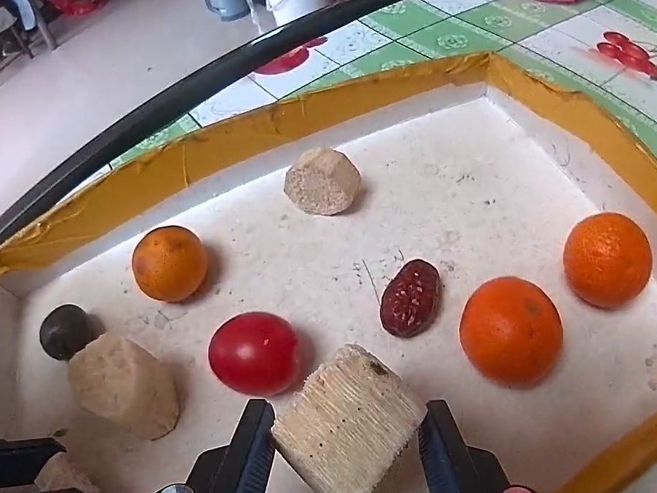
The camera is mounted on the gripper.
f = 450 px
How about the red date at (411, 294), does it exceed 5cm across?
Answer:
Nope.
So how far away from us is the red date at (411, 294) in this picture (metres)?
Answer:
Approx. 0.155m.
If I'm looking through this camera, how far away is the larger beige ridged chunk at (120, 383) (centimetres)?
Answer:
Approx. 13.5cm.
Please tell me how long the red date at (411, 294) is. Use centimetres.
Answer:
Approx. 2.8cm.
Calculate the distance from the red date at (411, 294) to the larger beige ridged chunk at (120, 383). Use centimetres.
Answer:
Approx. 10.5cm.
